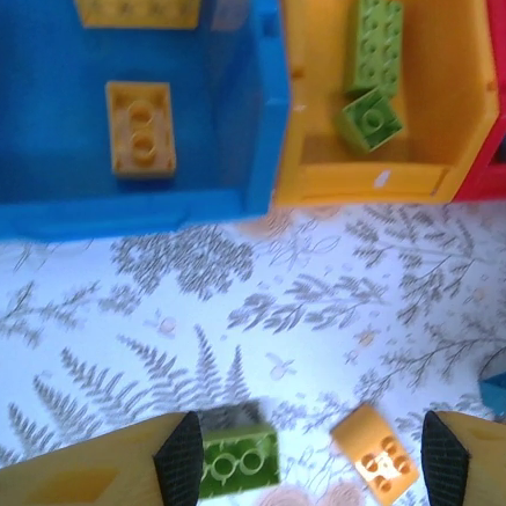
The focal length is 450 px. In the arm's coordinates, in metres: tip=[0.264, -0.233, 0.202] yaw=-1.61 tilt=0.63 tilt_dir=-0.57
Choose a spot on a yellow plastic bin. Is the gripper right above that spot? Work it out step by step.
Yellow plastic bin: pixel (445, 104)
Going straight down, the gripper lands at: (202, 350)
Error right in the picture ≈ 0.139 m
Error up in the picture ≈ 0.148 m
Picture right, in the arm's axes = (cos(yaw), sin(yaw)) = (cos(-1.61), sin(-1.61)) = (-0.039, -0.999)
Picture up, in the arm's axes = (-sin(yaw), cos(yaw)) = (0.999, -0.039)
Move = error right × picture right + error up × picture up = 0.139 × (-0.039, -0.999) + 0.148 × (0.999, -0.039) = (0.142, -0.145) m
New position = tip + move = (0.264, -0.233) + (0.142, -0.145) = (0.406, -0.378) m
Distance to move = √(0.142² + (-0.145)²) = 0.203 m
Lined up (within 0.02 m)? 0.203 ≥ 0.02, so no
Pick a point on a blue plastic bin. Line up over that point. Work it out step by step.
Blue plastic bin: pixel (20, 168)
Going straight down, the gripper lands at: (202, 350)
Error right in the picture ≈ -0.098 m
Error up in the picture ≈ 0.101 m
Picture right, in the arm's axes = (cos(yaw), sin(yaw)) = (cos(-1.61), sin(-1.61)) = (-0.039, -0.999)
Picture up, in the arm's axes = (-sin(yaw), cos(yaw)) = (0.999, -0.039)
Move = error right × picture right + error up × picture up = -0.098 × (-0.039, -0.999) + 0.101 × (0.999, -0.039) = (0.105, 0.094) m
New position = tip + move = (0.264, -0.233) + (0.105, 0.094) = (0.369, -0.139) m
Distance to move = √(0.105² + 0.094²) = 0.141 m
Lined up before the move (within 0.02 m)? 0.141 ≥ 0.02, so no
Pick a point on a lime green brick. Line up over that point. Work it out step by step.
Lime green brick: pixel (367, 122)
Going straight down, the gripper lands at: (202, 350)
Error right in the picture ≈ 0.101 m
Error up in the picture ≈ 0.143 m
Picture right, in the arm's axes = (cos(yaw), sin(yaw)) = (cos(-1.61), sin(-1.61)) = (-0.039, -0.999)
Picture up, in the arm's axes = (-sin(yaw), cos(yaw)) = (0.999, -0.039)
Move = error right × picture right + error up × picture up = 0.101 × (-0.039, -0.999) + 0.143 × (0.999, -0.039) = (0.139, -0.106) m
New position = tip + move = (0.264, -0.233) + (0.139, -0.106) = (0.403, -0.339) m
Distance to move = √(0.139² + (-0.106)²) = 0.175 m
Lined up before the move (within 0.02 m)? 0.175 ≥ 0.02, so no
